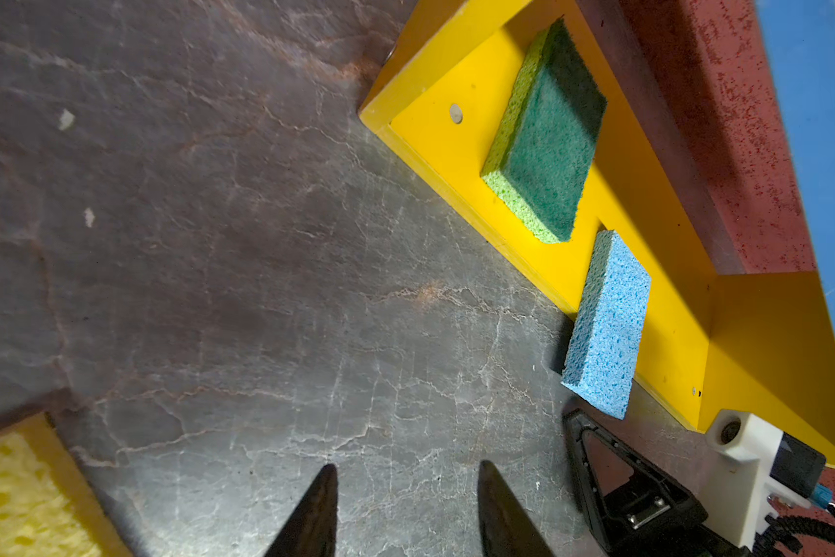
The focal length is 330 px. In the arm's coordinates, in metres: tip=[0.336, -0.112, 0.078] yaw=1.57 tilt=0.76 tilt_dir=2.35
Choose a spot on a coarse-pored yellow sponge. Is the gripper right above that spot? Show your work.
Coarse-pored yellow sponge: pixel (27, 530)
Going straight down, the gripper lands at: (318, 417)
Gap right in the image ≈ -0.086 m
Gap up in the image ≈ -0.010 m
Image right, in the arm's axes = (cos(yaw), sin(yaw)) = (cos(1.57), sin(1.57)) = (0.001, 1.000)
Image up, in the arm's axes = (-sin(yaw), cos(yaw)) = (-1.000, 0.001)
Move = gap right * image right + gap up * image up = -0.086 * (0.001, 1.000) + (-0.010) * (-1.000, 0.001) = (0.010, -0.086) m
New position = tip + move = (0.336, -0.112) + (0.010, -0.086) = (0.346, -0.198) m
Length of the move = sqrt(0.010^2 + (-0.086)^2) = 0.087 m
Lined up (within 0.02 m)? 0.087 >= 0.02, so no
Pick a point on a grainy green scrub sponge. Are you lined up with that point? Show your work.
Grainy green scrub sponge: pixel (536, 166)
Going straight down, the gripper lands at: (318, 417)
Gap right in the image ≈ 0.117 m
Gap up in the image ≈ 0.123 m
Image right, in the arm's axes = (cos(yaw), sin(yaw)) = (cos(1.57), sin(1.57)) = (0.001, 1.000)
Image up, in the arm's axes = (-sin(yaw), cos(yaw)) = (-1.000, 0.001)
Move = gap right * image right + gap up * image up = 0.117 * (0.001, 1.000) + 0.123 * (-1.000, 0.001) = (-0.123, 0.117) m
New position = tip + move = (0.336, -0.112) + (-0.123, 0.117) = (0.213, 0.005) m
Length of the move = sqrt((-0.123)^2 + 0.117^2) = 0.170 m
Lined up (within 0.02 m)? 0.170 >= 0.02, so no
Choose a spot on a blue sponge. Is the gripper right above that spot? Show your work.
Blue sponge: pixel (611, 315)
Going straight down, the gripper lands at: (318, 417)
Gap right in the image ≈ 0.221 m
Gap up in the image ≈ 0.040 m
Image right, in the arm's axes = (cos(yaw), sin(yaw)) = (cos(1.57), sin(1.57)) = (0.001, 1.000)
Image up, in the arm's axes = (-sin(yaw), cos(yaw)) = (-1.000, 0.001)
Move = gap right * image right + gap up * image up = 0.221 * (0.001, 1.000) + 0.040 * (-1.000, 0.001) = (-0.040, 0.221) m
New position = tip + move = (0.336, -0.112) + (-0.040, 0.221) = (0.296, 0.109) m
Length of the move = sqrt((-0.040)^2 + 0.221^2) = 0.225 m
Lined up (within 0.02 m)? 0.225 >= 0.02, so no
